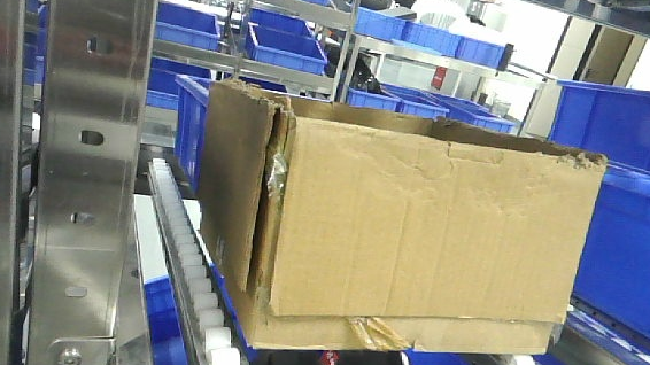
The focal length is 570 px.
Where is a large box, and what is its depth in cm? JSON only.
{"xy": [362, 227], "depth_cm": 43.7}
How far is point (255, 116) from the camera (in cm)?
46.1
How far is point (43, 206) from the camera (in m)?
0.332
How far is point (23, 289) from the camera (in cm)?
33.9
